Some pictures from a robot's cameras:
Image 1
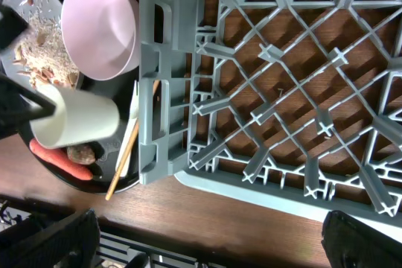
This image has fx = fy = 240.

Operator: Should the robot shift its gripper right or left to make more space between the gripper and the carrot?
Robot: right
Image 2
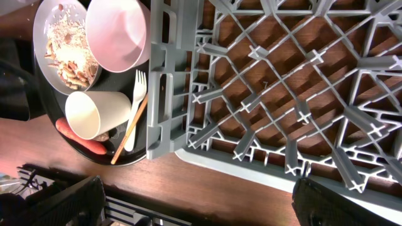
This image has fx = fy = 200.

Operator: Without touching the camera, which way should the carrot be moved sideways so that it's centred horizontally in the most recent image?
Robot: right
